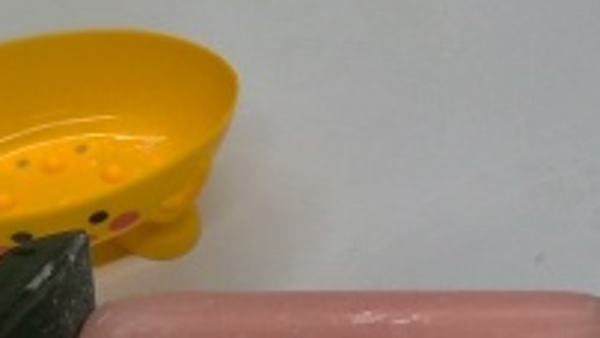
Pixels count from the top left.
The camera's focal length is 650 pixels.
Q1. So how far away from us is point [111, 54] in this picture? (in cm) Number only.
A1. 22.3

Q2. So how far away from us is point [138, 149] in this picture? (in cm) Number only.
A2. 22.8

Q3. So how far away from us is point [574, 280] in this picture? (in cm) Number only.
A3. 23.3

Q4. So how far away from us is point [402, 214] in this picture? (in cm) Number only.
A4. 24.8

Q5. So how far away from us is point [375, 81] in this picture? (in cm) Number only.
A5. 29.6

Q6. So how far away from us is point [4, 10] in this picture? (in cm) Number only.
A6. 31.6

